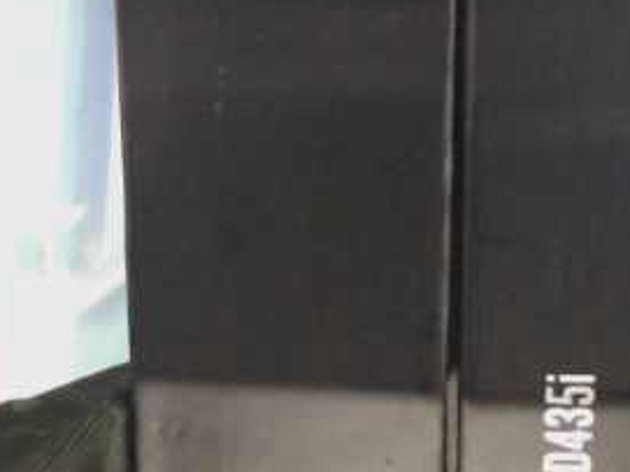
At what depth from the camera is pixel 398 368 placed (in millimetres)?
130

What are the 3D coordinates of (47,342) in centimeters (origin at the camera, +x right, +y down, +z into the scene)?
(-5.4, 2.2, 30.8)

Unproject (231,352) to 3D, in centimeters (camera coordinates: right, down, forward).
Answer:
(-0.7, 1.0, 13.2)

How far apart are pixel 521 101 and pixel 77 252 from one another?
0.198 m

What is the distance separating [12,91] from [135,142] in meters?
0.170

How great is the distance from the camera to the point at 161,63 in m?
0.125

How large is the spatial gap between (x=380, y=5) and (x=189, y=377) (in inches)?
1.44

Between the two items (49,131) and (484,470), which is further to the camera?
(49,131)

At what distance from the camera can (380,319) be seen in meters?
0.129

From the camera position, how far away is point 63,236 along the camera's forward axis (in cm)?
30.3

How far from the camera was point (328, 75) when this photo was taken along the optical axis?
123 millimetres

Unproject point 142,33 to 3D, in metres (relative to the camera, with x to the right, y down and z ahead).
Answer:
(-0.014, -0.016, 0.125)

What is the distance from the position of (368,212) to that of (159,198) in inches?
0.69

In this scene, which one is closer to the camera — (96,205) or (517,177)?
(517,177)

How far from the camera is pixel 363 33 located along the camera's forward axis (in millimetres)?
122

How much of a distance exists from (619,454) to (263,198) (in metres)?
0.038

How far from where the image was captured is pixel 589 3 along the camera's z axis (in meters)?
0.119

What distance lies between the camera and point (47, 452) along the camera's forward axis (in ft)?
0.387

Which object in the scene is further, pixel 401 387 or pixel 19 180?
pixel 19 180

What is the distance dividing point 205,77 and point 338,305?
22 millimetres

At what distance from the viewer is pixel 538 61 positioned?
0.121 metres
